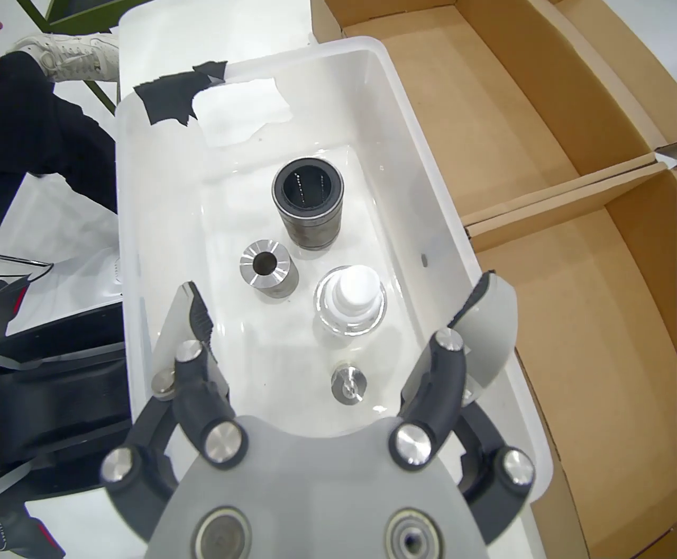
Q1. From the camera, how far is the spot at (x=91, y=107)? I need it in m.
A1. 1.006m

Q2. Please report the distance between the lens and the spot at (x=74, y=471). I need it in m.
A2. 0.415m

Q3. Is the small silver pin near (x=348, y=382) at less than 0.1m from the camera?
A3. no

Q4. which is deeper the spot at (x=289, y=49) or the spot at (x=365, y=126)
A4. the spot at (x=289, y=49)

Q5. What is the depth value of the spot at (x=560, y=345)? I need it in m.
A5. 0.211m

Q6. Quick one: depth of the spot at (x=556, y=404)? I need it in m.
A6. 0.199m

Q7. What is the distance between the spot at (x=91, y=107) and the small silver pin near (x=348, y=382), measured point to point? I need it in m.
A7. 1.547m

